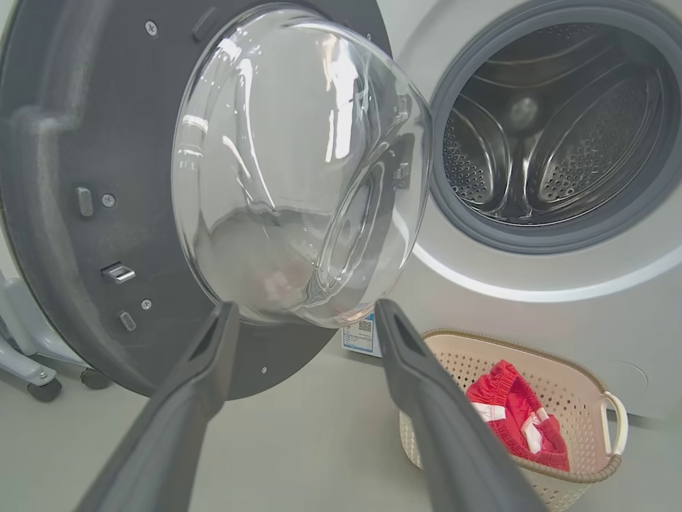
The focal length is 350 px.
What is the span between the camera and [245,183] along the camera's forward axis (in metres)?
0.240

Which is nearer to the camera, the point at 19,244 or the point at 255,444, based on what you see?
the point at 19,244

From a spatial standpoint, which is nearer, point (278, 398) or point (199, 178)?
point (199, 178)

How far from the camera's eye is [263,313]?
0.294 meters

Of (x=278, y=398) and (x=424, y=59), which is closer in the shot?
(x=424, y=59)

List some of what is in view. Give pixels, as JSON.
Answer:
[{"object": "cream basket", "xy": [578, 473]}]

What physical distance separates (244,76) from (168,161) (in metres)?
0.076

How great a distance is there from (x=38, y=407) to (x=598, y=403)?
3.161 feet

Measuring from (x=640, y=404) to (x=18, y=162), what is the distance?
82.9 cm

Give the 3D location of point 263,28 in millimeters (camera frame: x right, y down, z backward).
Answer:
(-52, -154, -229)

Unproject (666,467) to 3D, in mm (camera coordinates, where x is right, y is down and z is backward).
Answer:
(491, 319, -560)

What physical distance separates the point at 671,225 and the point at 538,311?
0.200 meters

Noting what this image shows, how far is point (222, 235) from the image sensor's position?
0.247 meters

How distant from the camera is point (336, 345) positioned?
0.787 metres

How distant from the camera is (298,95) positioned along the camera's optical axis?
24.9cm

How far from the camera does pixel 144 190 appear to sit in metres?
0.198

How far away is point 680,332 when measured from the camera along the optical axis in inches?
20.69

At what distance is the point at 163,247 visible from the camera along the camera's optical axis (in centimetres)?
22.0
